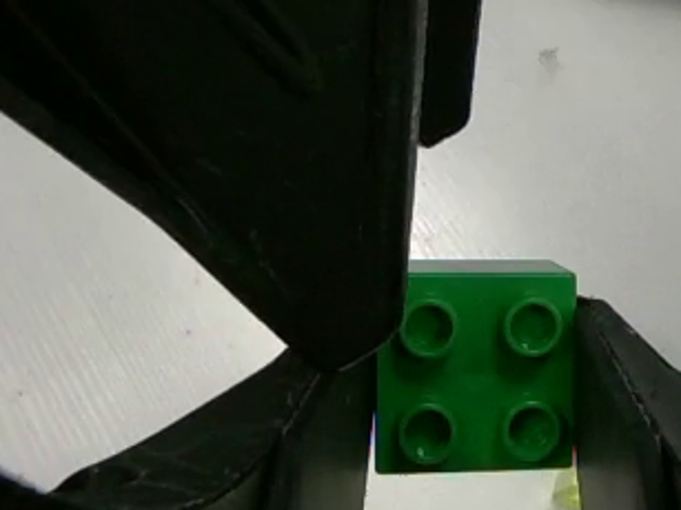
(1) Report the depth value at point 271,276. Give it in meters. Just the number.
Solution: 0.102
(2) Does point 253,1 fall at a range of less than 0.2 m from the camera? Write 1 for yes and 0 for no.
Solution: 1
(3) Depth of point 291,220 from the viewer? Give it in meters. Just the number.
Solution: 0.097
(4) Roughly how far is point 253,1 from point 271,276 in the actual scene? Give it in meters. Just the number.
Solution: 0.032
